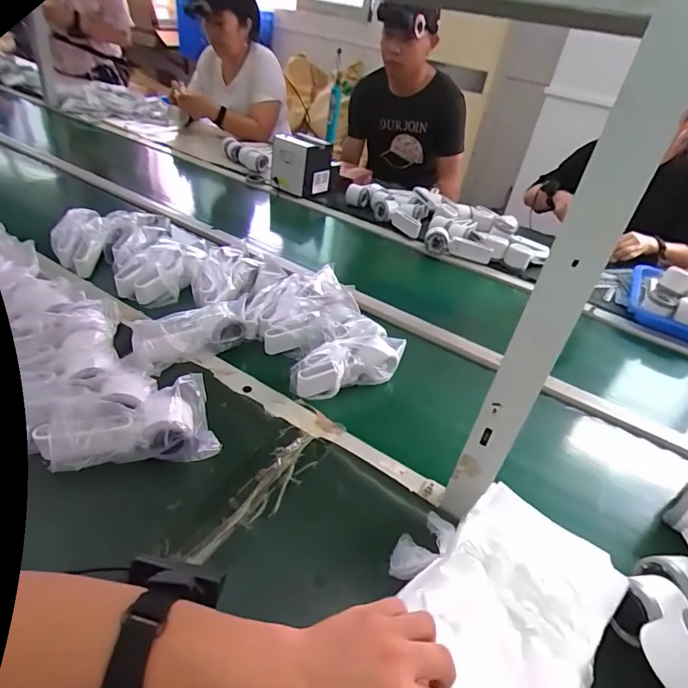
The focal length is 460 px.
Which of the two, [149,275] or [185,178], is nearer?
[149,275]

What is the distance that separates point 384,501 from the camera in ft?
1.715

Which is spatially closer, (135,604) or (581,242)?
(135,604)

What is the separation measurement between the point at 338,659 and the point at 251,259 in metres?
0.709

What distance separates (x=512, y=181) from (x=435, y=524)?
2.353 meters

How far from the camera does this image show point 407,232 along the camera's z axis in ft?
3.989

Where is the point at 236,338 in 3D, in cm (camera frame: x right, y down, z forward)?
(-17.2, -0.9, 72.8)

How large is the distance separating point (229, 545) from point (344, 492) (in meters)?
0.137

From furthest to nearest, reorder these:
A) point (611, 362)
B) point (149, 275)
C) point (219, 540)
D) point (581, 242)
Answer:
point (611, 362)
point (149, 275)
point (219, 540)
point (581, 242)

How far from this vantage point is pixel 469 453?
1.565 feet

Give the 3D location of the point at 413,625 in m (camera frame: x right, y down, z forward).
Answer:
(0.051, 0.207, 0.335)

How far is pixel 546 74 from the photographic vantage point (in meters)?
2.066

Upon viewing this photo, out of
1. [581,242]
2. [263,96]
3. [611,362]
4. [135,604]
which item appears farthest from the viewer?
[263,96]

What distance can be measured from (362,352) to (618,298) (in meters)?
0.776

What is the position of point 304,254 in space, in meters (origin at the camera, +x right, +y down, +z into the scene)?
(-0.124, -0.285, 1.445)

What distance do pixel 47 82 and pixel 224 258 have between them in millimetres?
1509

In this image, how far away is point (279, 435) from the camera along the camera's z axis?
0.600m

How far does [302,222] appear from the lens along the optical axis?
53.94 inches

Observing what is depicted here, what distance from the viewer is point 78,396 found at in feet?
1.798

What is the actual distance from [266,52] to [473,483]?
1.864 metres

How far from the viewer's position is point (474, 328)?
1.340m

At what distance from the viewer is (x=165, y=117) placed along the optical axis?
5.656 ft

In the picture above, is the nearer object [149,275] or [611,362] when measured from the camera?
[149,275]
